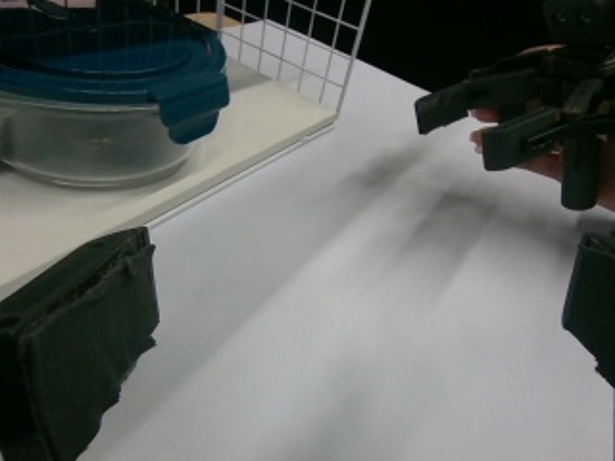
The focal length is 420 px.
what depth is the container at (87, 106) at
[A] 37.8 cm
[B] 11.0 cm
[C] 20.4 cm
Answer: C
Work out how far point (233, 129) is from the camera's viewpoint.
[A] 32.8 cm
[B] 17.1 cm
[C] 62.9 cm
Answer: A
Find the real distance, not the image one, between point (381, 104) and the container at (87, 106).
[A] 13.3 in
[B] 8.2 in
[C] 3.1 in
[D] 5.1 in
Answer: A
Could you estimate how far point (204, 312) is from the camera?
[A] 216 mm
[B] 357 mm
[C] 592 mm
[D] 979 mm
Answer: A
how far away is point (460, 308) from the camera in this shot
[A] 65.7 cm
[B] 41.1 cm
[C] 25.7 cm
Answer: C
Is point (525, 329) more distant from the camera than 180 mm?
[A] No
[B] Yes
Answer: B
